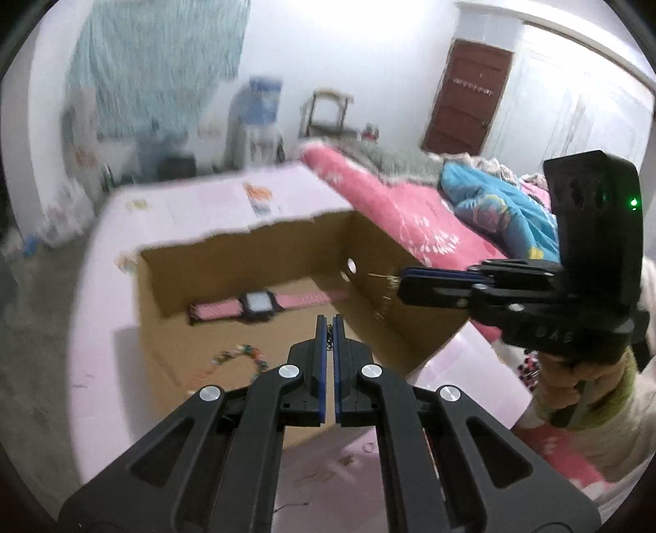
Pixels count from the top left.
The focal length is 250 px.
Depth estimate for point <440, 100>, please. 2.44 m
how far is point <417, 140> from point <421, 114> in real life 0.36 m
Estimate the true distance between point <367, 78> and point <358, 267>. 2.34 m
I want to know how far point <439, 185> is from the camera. 0.93 m
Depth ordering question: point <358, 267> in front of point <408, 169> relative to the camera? yes
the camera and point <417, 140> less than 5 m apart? yes
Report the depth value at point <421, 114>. 2.55 m
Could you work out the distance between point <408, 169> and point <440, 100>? 2.60 m
